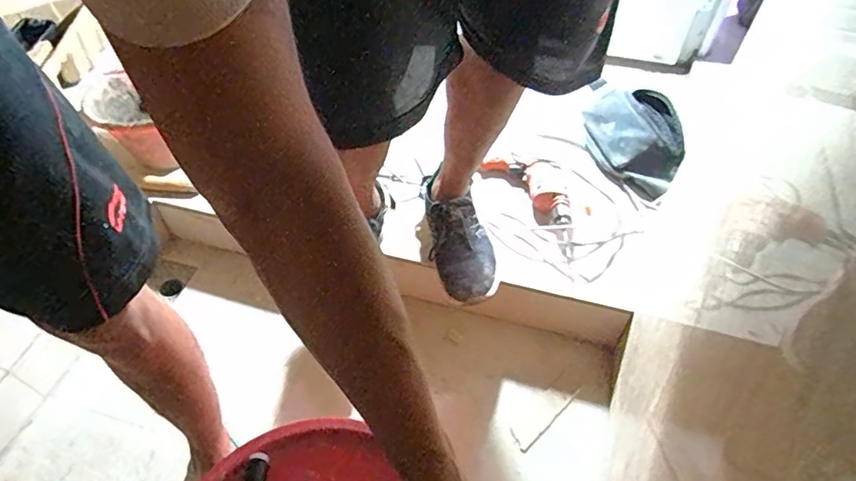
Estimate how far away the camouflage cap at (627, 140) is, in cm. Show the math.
Edges: (640, 89), (640, 197)
True size ≈ 23.3 cm
Size in the image = 197 - 89 = 108 px
Focal length ≈ 530 px
Distance = focal length · true size / size in the image = 530 · 23.3 / 108 = 114.3 cm
